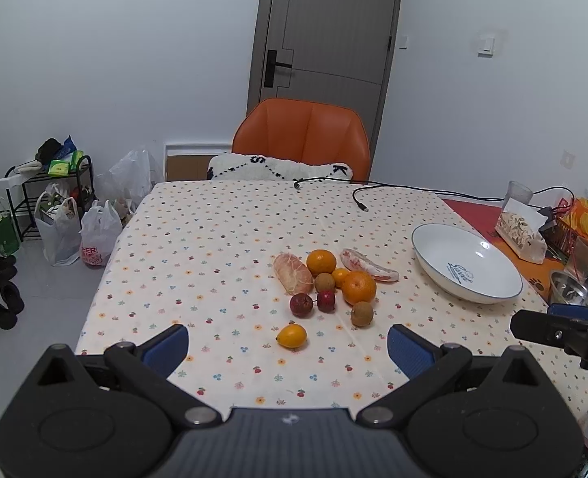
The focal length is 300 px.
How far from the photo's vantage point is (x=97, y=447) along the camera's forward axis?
39mm

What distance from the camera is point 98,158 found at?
1566 mm

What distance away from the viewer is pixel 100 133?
1.493 meters

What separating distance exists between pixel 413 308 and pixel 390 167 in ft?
5.241

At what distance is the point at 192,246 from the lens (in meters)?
0.417

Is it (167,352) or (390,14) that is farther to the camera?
(390,14)

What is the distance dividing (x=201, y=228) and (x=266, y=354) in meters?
0.258

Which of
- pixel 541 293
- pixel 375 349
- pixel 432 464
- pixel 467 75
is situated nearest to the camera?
pixel 432 464

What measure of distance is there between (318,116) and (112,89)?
128.4cm

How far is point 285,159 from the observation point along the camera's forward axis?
41.58 inches

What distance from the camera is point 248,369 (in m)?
0.259

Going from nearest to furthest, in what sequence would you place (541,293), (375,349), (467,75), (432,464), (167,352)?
1. (432,464)
2. (167,352)
3. (375,349)
4. (541,293)
5. (467,75)

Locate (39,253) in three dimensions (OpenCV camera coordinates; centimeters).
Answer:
(-165.9, 6.8, 145.5)

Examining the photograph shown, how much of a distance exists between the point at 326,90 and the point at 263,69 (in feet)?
1.332

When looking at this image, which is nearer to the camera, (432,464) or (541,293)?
(432,464)

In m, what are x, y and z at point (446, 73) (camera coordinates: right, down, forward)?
(0.760, -0.838, 1.207)

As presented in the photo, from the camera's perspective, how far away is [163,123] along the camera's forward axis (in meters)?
1.588

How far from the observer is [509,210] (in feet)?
1.984

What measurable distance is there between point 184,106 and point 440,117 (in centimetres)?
140.7

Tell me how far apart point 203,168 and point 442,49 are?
1.494 metres

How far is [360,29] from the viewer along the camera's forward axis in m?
1.520

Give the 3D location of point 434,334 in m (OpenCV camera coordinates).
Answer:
(0.169, 0.112, 0.322)
